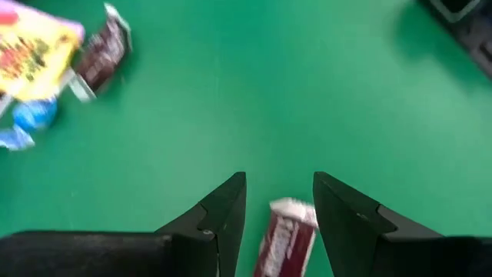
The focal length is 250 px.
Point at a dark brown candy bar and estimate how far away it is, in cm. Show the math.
Location: (110, 43)
Opposite edges: (84, 99), (122, 17)
Span in the image = √((122 − 84)² + (99 − 17)²) = 90 px
Physical span ≈ 7.2 cm
Depth = focal length × physical span / span in the image = 250 × 7.2 / 90 = 20.0 cm
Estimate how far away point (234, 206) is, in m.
0.077
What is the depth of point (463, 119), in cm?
16.5
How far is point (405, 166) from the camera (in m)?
0.158
